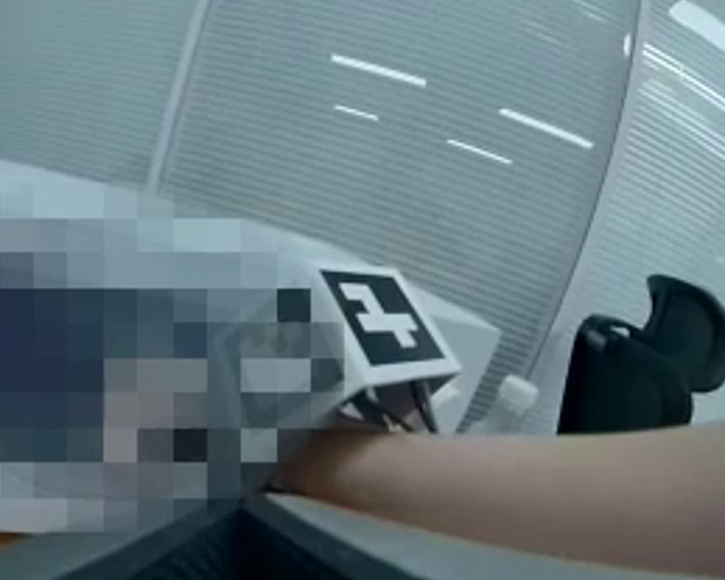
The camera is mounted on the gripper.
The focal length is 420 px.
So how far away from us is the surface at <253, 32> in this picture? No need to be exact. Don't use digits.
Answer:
Ninety-four centimetres
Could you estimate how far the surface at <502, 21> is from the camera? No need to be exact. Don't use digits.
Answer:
Ninety-seven centimetres
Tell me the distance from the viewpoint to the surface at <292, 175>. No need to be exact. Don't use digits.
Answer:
One hundred centimetres
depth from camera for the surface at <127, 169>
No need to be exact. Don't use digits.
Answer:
Ninety-six centimetres
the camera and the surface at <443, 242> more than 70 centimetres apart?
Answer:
Yep
